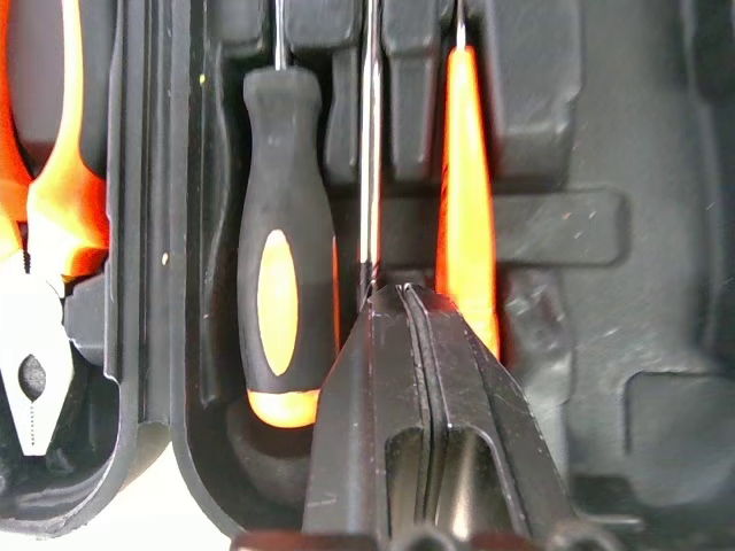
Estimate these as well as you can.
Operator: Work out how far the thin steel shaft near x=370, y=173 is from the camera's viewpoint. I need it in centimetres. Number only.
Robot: 10.8
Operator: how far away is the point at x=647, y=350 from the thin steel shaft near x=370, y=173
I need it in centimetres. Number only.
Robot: 7.9
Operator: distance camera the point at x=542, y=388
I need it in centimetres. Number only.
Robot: 9.7
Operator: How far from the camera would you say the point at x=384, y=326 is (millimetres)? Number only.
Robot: 81
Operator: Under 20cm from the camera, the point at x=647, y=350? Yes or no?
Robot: yes
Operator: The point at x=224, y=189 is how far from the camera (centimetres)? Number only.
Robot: 10.8
